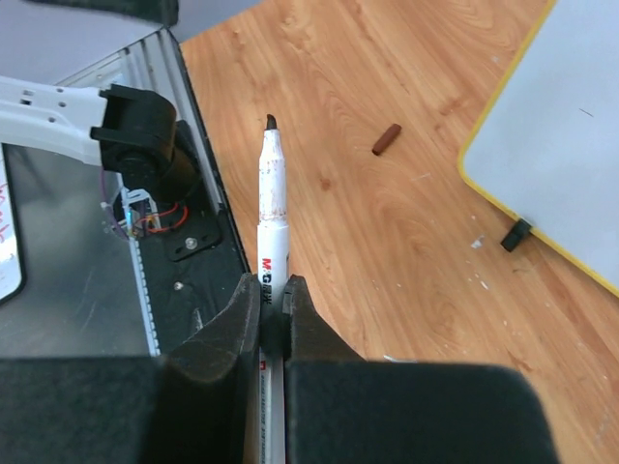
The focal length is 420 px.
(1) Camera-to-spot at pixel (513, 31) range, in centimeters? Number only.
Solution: 49.7
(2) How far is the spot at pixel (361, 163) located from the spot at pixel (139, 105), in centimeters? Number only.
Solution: 24.4
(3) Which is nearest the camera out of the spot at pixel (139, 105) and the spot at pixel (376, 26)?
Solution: spot at pixel (139, 105)
